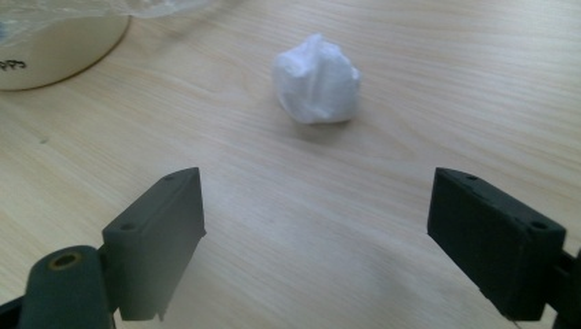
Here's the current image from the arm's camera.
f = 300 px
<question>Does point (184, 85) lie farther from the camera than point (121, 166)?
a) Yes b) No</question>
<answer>a</answer>
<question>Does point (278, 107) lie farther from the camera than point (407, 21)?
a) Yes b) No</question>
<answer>b</answer>
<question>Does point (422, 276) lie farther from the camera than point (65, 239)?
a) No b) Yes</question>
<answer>a</answer>
